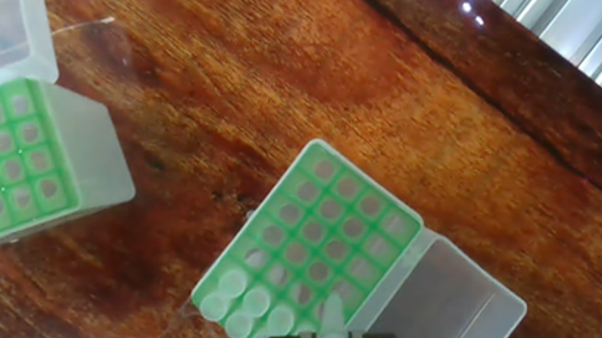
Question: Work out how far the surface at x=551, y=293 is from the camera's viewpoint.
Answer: Around 52.3 centimeters

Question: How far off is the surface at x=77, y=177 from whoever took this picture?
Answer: Around 41.5 centimeters

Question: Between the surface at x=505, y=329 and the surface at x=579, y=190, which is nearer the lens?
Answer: The surface at x=505, y=329

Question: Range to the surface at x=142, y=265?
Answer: Around 54.0 centimeters

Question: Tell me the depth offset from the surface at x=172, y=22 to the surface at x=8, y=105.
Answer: Around -13.1 centimeters

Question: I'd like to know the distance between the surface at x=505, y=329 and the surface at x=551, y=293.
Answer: Around 10.6 centimeters

